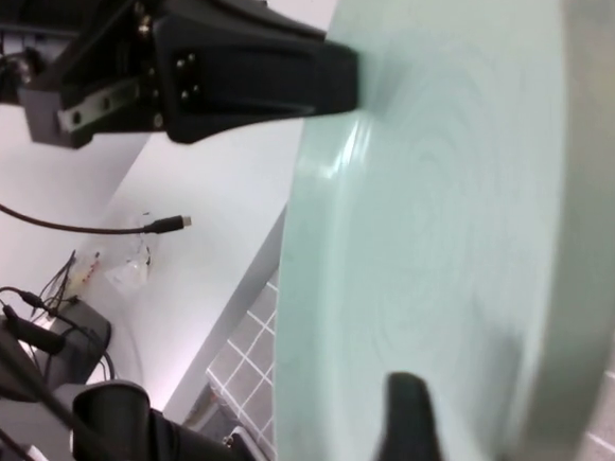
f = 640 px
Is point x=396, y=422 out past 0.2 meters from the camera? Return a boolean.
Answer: false
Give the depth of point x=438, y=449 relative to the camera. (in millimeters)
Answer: 87 millimeters
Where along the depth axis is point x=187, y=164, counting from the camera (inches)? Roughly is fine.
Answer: 38 inches
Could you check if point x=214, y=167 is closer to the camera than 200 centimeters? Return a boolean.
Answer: true
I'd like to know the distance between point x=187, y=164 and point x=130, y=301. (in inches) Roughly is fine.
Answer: 9 inches
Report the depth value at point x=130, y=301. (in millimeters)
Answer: 903 millimeters
